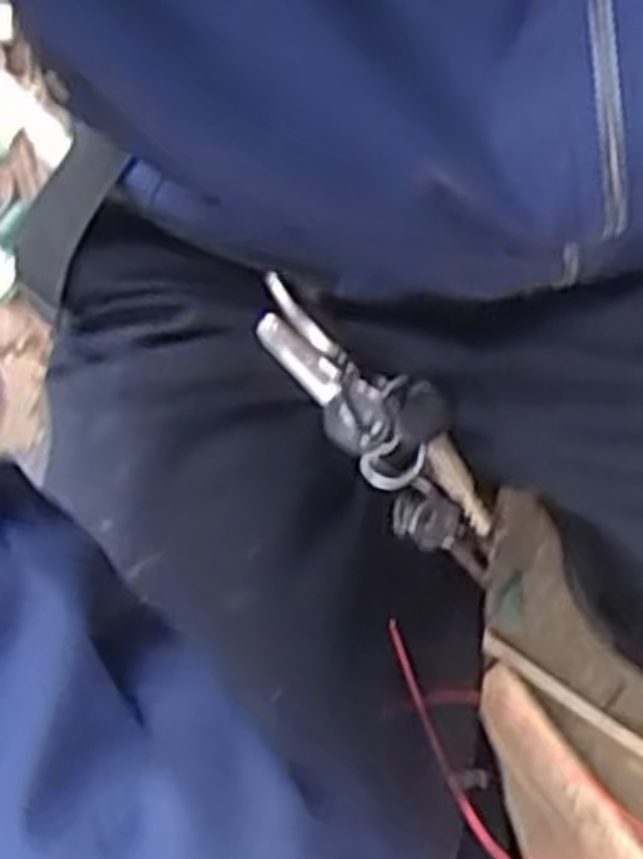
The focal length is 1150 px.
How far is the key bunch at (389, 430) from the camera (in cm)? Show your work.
Edge pixels: (269, 274), (488, 574)
Actual span ~ 16.0 cm
Span in pixels = sqrt((488 - 269)**2 + (574 - 274)**2) = 371 px
Depth = focal length * actual span / span in pixels = 1150 * 16.0 / 371 = 49.6 cm
